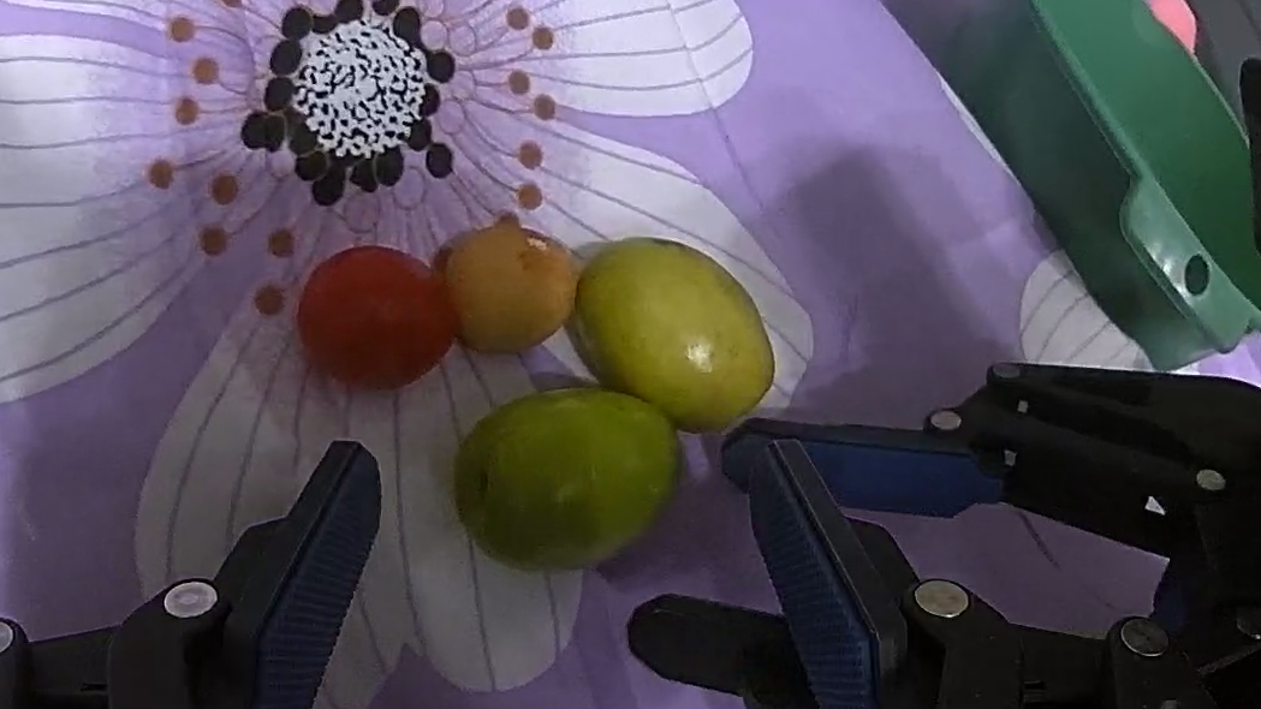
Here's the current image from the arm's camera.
Estimate depth: the red tomato at <374, 316>.
=> Maybe 12.9 centimetres.
What's the camera depth reading for the green bowl at <1117, 148>?
=> Roughly 17.4 centimetres from the viewpoint.
Please work out how wide the small orange fruit at <512, 286> is.
=> My estimate is 2.6 centimetres.
From the camera, how far is the yellow-green fruit at <674, 334>?
=> Somewhere near 14.0 centimetres.
Tell me which of the green fruit at <566, 478> and the small orange fruit at <512, 286> sits nearer to the lens.
=> The green fruit is the nearer one.
